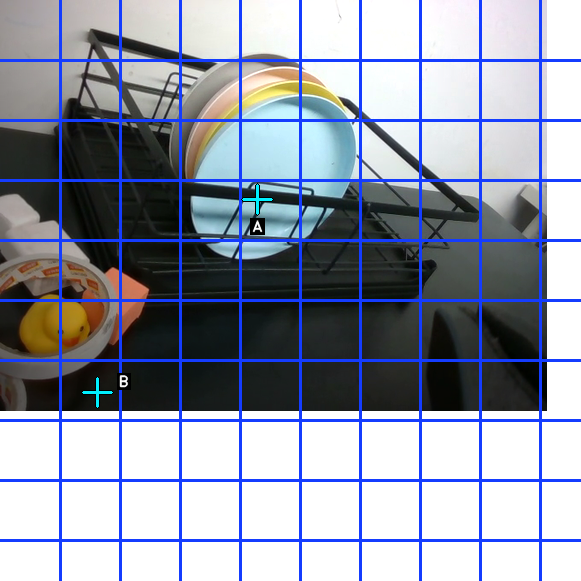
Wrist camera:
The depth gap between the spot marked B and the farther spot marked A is 77 millimeters.
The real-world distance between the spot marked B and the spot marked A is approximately 190 millimeters.
